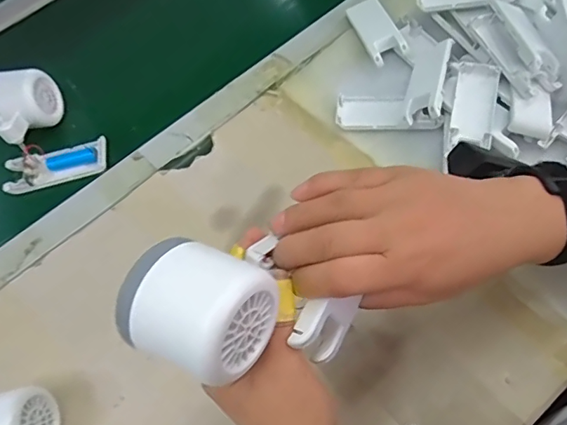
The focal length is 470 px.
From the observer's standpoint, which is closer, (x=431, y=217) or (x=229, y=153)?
(x=431, y=217)

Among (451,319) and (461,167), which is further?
(451,319)

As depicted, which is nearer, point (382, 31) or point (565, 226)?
point (565, 226)

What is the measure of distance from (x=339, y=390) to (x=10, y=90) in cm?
44.6

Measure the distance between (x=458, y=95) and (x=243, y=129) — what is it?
8.67 inches

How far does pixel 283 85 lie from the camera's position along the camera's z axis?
0.525 m

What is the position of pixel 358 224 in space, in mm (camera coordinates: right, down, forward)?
(41, 6, 248)

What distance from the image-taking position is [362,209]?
0.833 feet

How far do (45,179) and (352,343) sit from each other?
1.191 feet

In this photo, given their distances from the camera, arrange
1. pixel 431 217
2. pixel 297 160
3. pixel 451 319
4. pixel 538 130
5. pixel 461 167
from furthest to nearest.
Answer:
pixel 297 160, pixel 538 130, pixel 451 319, pixel 461 167, pixel 431 217

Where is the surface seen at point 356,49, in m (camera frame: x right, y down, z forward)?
(0.080, -0.171, 0.512)

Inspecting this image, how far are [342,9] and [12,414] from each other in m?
0.493

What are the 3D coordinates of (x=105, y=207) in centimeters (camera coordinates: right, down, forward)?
(-17.1, -0.2, 50.5)

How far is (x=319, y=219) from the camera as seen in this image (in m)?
0.270

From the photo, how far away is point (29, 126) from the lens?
0.546 m

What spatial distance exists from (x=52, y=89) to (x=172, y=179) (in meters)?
0.180

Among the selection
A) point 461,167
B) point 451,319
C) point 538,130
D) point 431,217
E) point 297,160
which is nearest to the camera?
point 431,217

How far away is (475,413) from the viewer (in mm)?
334

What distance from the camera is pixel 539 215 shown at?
0.839 ft

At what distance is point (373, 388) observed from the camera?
360mm

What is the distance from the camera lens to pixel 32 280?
477 millimetres

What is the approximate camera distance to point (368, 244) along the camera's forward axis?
9.61 inches

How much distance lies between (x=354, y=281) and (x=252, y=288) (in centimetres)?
5.3
